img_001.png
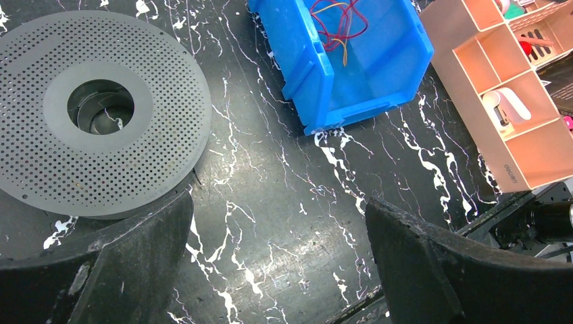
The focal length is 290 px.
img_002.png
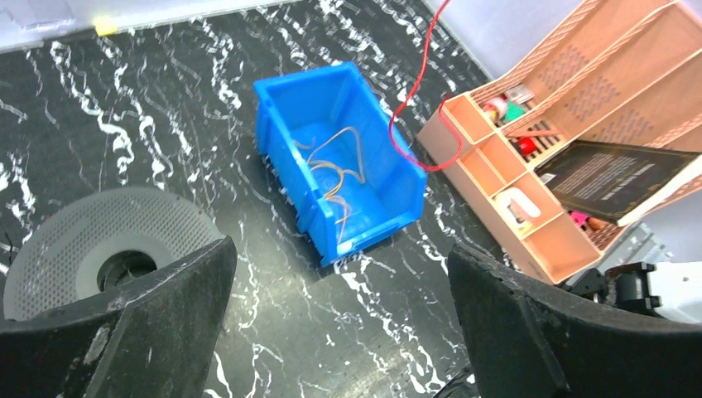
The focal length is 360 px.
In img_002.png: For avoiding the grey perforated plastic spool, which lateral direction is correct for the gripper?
right
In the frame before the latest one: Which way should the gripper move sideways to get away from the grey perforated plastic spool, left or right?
right
